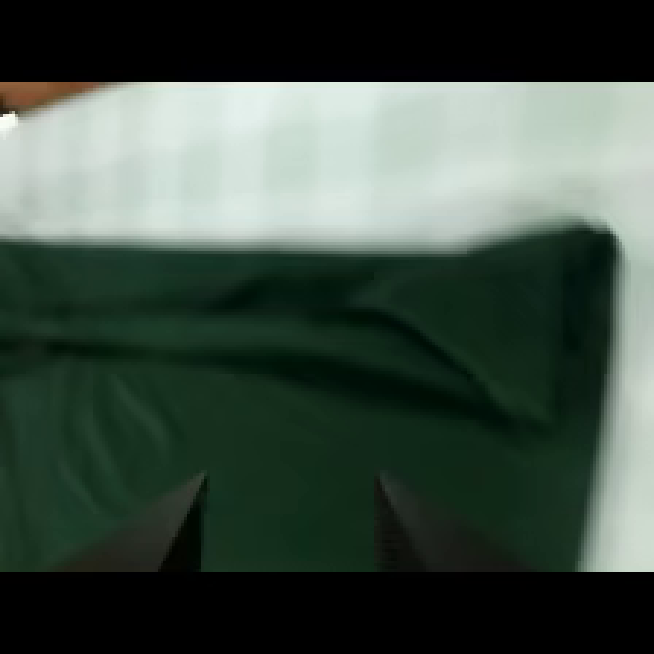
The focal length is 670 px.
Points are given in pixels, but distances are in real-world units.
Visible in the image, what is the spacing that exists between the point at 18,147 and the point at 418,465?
45.6cm

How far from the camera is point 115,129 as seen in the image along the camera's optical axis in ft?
1.617

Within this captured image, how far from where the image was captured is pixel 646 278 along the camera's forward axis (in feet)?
0.884

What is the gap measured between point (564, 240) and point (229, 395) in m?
0.209

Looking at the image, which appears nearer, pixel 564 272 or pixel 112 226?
pixel 564 272

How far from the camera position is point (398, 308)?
1.114 feet

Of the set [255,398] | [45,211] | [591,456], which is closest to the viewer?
[591,456]

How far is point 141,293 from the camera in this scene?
0.479m

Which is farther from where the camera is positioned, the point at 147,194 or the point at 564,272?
the point at 147,194

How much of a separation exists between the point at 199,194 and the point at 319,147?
0.101 m

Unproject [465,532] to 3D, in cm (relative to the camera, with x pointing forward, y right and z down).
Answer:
(15.0, 4.1, 3.8)

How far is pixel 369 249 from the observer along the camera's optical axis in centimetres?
35.4

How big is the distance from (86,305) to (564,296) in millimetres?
358

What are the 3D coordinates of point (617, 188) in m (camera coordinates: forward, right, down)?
(0.274, 0.136, -0.072)

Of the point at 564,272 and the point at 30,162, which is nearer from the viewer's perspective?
the point at 564,272

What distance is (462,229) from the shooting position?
12.57 inches

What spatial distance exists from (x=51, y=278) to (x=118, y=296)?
91mm

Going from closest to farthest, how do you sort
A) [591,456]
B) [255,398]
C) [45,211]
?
1. [591,456]
2. [255,398]
3. [45,211]

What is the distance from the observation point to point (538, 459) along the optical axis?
0.298 m

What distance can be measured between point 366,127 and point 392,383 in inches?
5.35

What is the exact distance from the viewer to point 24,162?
0.579 meters

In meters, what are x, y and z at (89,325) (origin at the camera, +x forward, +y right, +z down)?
(0.510, -0.148, -0.029)

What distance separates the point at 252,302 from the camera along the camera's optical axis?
408 mm
